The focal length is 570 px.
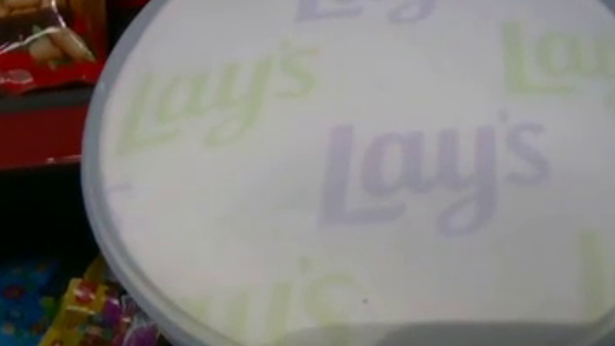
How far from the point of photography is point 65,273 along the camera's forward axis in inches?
33.16

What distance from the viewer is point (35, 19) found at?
16.96 inches

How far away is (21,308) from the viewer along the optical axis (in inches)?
31.23

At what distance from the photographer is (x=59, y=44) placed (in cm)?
42.7

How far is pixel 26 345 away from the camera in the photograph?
74.7 centimetres
